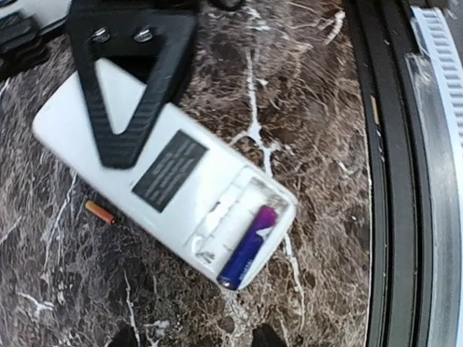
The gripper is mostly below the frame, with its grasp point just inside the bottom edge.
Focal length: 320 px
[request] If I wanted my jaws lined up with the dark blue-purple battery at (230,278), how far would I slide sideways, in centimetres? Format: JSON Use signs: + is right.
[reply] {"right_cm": 1.5}
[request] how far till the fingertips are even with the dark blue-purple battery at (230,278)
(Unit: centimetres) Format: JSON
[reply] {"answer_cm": 3.6}
